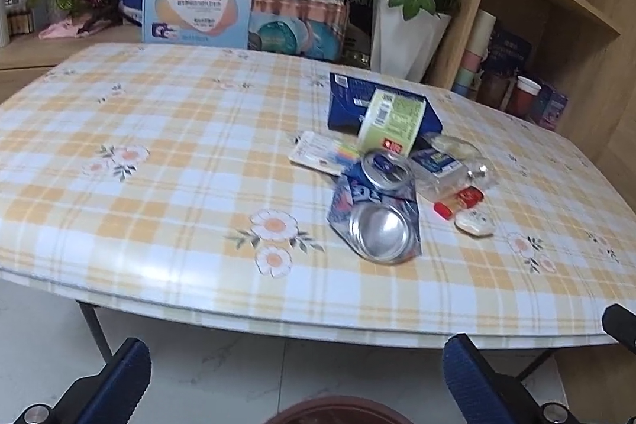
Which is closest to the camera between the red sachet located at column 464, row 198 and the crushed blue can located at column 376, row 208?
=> I'd say the crushed blue can.
